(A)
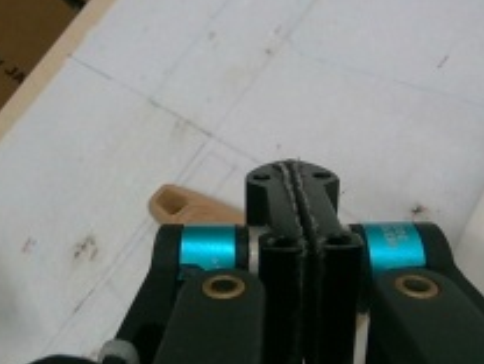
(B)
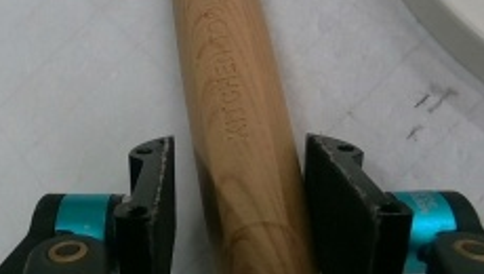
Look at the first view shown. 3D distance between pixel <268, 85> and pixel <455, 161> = 9.5 centimeters.
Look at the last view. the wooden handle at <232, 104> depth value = 11.1 centimeters.
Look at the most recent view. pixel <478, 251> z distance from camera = 7.1 centimeters.
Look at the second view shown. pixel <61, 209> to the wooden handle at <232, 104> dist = 5.0 centimeters.
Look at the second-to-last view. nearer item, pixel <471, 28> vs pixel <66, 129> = Pixel <471, 28>.
